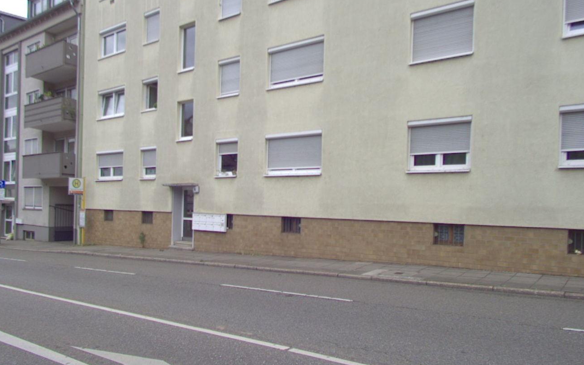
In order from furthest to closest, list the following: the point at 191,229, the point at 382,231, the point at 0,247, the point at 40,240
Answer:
the point at 40,240 → the point at 0,247 → the point at 191,229 → the point at 382,231

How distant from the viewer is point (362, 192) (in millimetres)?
13513

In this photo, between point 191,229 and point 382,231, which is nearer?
point 382,231

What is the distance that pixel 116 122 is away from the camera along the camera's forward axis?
2037cm

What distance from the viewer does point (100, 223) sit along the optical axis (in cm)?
2086

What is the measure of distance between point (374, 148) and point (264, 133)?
4026mm

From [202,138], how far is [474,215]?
10.0 meters

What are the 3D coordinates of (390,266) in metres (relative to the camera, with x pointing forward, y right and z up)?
(12.40, 2.62, -2.21)

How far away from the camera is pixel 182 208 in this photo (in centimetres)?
1827

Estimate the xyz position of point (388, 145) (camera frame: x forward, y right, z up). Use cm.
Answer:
(1319, 269, 102)

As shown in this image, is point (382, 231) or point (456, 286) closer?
point (456, 286)

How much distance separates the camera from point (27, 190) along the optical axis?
998 inches

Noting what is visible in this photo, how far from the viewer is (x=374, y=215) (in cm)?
1328

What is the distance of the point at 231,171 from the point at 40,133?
14.5 metres

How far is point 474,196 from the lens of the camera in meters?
11.9

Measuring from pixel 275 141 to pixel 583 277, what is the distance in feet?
30.0

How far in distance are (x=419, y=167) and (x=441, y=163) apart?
1.93ft

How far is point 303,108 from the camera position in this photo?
48.4ft

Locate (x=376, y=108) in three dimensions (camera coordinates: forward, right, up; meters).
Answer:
(13.43, 2.40, 2.07)

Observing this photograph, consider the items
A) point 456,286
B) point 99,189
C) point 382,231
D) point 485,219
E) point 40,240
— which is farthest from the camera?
point 40,240

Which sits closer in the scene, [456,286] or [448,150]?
[456,286]

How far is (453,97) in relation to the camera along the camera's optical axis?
1231 centimetres

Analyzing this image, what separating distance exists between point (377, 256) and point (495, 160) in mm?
3920
